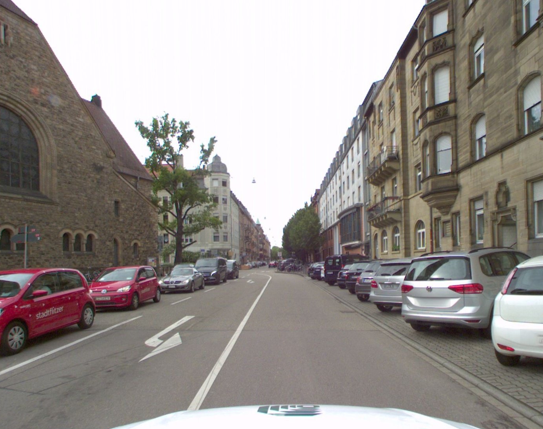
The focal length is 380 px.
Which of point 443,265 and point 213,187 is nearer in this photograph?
point 443,265

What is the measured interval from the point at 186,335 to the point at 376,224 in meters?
26.6

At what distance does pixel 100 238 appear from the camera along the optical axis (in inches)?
1251

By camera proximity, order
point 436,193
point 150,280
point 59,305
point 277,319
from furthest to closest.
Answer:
point 436,193, point 150,280, point 277,319, point 59,305

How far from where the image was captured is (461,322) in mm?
6370

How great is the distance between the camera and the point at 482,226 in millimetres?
17830

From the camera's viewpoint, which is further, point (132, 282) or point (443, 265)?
point (132, 282)

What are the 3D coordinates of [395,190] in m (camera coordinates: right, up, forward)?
(9.67, 1.75, 29.52)

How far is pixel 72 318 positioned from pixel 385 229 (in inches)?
1068

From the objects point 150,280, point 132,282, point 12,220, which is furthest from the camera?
point 12,220

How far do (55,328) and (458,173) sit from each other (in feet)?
60.7

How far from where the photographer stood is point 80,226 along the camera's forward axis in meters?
30.5

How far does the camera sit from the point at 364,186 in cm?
4194

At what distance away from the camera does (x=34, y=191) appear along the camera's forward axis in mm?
28234

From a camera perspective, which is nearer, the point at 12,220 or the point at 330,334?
the point at 330,334

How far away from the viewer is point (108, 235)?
32.7 m

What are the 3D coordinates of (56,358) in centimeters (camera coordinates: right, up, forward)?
(-347, -232, 604)

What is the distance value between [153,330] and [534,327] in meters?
7.22

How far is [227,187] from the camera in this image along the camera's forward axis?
249 ft

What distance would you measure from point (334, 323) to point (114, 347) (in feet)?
16.7

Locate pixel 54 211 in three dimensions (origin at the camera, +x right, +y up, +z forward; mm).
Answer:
(-15941, 82, 28782)

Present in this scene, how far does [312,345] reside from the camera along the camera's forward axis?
6793 millimetres

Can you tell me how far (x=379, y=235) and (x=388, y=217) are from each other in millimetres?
6176
